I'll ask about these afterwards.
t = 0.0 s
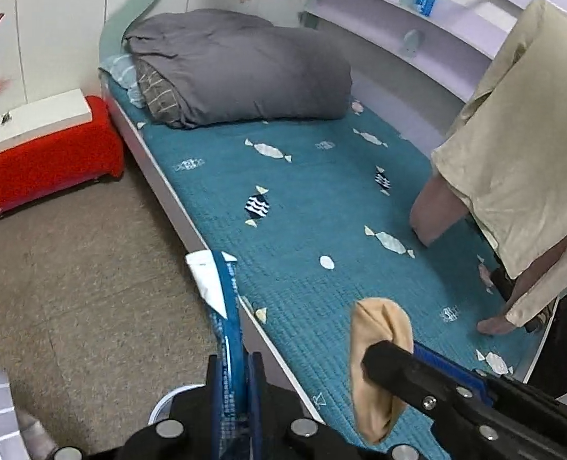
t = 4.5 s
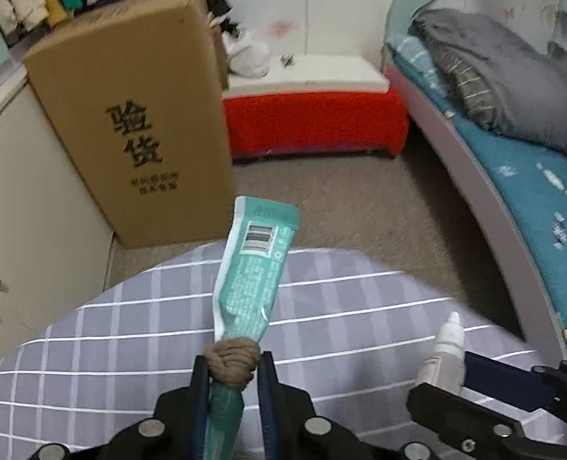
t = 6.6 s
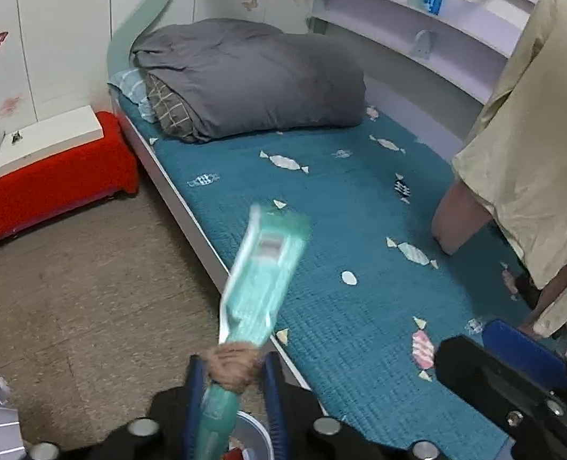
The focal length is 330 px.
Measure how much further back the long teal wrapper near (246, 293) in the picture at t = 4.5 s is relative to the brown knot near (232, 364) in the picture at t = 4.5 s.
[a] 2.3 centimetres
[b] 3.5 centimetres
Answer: [a]
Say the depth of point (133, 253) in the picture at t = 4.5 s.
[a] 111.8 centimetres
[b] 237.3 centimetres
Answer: [a]
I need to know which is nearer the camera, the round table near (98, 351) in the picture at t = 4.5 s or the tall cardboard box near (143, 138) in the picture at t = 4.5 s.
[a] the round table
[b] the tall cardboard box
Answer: [a]
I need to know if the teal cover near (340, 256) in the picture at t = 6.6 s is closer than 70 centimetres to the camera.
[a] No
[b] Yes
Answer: [a]
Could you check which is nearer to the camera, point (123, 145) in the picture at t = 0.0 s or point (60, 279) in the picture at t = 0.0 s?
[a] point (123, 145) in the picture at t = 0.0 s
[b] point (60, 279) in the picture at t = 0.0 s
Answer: [b]
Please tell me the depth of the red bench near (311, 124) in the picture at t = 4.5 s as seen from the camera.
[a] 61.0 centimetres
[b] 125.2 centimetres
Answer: [b]
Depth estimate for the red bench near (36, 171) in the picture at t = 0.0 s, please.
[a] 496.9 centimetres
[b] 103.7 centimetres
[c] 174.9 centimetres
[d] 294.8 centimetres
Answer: [b]
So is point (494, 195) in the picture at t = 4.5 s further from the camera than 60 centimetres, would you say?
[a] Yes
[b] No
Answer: [a]
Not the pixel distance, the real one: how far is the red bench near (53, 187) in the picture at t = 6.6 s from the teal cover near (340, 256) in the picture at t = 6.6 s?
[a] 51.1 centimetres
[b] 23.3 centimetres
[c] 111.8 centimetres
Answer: [c]
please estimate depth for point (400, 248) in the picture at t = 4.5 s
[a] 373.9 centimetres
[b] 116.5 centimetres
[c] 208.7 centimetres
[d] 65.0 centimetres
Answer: [b]
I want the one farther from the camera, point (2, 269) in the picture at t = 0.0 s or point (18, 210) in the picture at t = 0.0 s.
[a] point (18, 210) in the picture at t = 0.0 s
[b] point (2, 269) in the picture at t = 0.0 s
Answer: [a]
